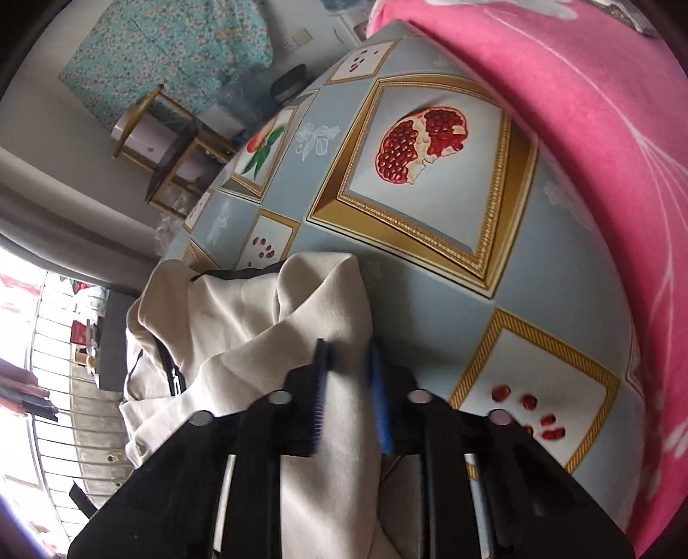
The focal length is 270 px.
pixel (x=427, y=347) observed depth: 11.2 centimeters
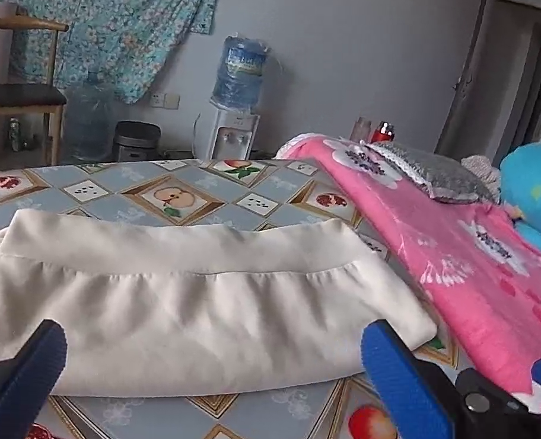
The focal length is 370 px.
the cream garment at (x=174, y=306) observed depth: 32.6 centimeters
